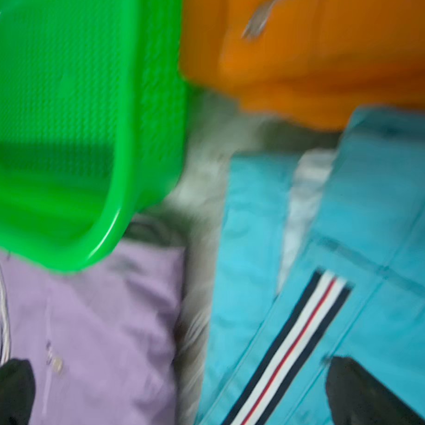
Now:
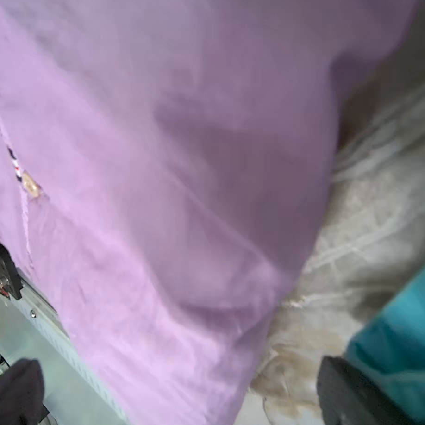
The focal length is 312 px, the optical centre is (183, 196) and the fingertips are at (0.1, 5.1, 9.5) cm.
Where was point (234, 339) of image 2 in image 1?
[151, 417]
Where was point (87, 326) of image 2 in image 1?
out of view
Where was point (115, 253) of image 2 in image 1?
[104, 391]
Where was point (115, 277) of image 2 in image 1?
[103, 405]
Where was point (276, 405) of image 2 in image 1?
out of view
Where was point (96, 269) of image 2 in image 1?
[93, 405]
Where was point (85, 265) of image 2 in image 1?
[85, 406]
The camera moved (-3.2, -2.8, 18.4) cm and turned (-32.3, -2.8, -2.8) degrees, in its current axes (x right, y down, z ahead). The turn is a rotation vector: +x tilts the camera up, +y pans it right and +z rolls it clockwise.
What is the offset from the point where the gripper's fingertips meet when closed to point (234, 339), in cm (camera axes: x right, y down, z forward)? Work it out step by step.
In image 1: (151, 417)
Lens distortion: small, but non-square pixels can throw off triangulation
Estimated depth: about 9.3 cm
Right of the camera: about 1.5 cm
Down from the camera: about 4.0 cm
Offset = (right, down, depth) - fingertips = (1.5, 4.0, 9.3) - (0.1, 5.1, 9.5) = (1.4, -1.1, -0.2) cm
Between the fingers? maybe
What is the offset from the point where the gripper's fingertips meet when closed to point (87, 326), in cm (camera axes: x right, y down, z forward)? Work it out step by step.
In image 1: out of view, so can't triangulate
Estimated depth: about 15.6 cm
Right of the camera: about -4.8 cm
Down from the camera: about 6.0 cm
Offset = (right, down, depth) - fingertips = (-4.8, 6.0, 15.6) - (0.1, 5.1, 9.5) = (-4.9, 0.9, 6.1) cm
Between the fingers? no
